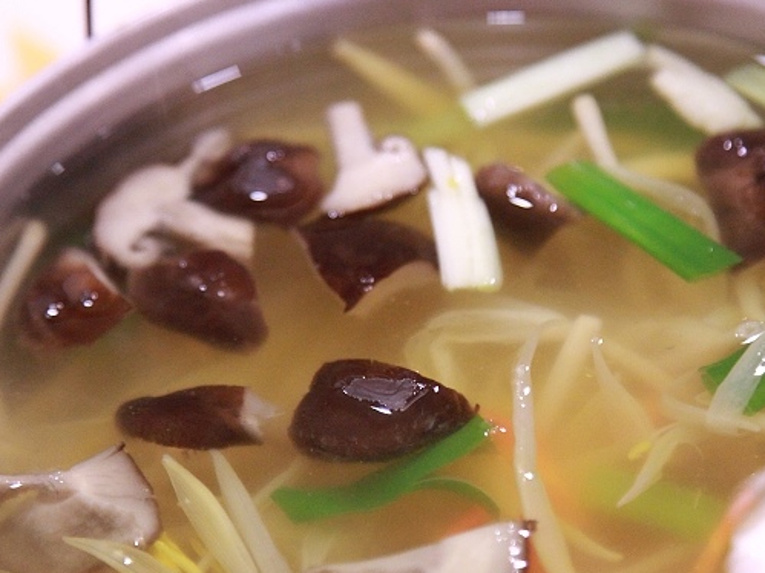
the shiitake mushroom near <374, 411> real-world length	1.5 inches
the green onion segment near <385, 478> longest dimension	1.9 inches
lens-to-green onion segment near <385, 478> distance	14.6 inches
